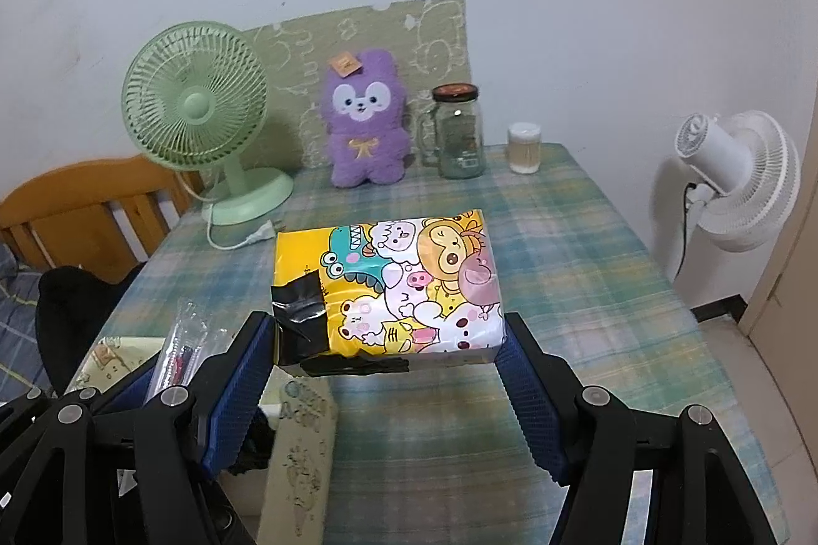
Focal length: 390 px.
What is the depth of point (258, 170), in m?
0.702
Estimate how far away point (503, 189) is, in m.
0.559
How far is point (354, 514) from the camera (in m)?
0.215
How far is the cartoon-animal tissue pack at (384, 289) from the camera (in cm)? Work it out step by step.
Physical span ≈ 4.9 cm
Endpoints: (377, 222), (394, 371)
Span in pixels = √((394 - 377)² + (371 - 222)²) = 150 px
Depth = focal length · physical span / span in pixels = 390 · 4.9 / 150 = 12.7 cm
